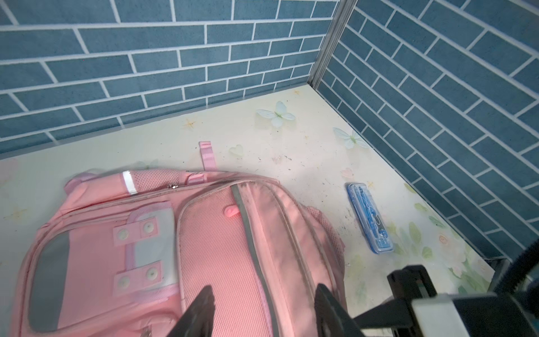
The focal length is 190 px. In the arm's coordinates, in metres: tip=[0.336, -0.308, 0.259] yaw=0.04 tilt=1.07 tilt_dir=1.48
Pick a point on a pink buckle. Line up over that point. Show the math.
Pink buckle: at (137, 230)
Spot straight below the gripper: (228, 309)
Offset right in the picture ≈ -0.135 m
Offset up in the picture ≈ 0.091 m
Picture right, in the arm's axes = (cos(yaw), sin(yaw)) = (cos(0.04), sin(0.04)) = (0.999, 0.040)
Picture up, in the arm's axes = (-sin(yaw), cos(yaw)) = (-0.040, 0.999)
Move = offset right * picture right + offset up * picture up = -0.135 * (0.999, 0.040) + 0.091 * (-0.040, 0.999) = (-0.139, 0.086) m
New position = tip + move = (0.336, -0.308) + (-0.139, 0.086) = (0.197, -0.222) m
Length of the move = sqrt((-0.139)^2 + 0.086^2) = 0.163 m
Lined up before the move (within 0.02 m)? 0.163 >= 0.02, so no
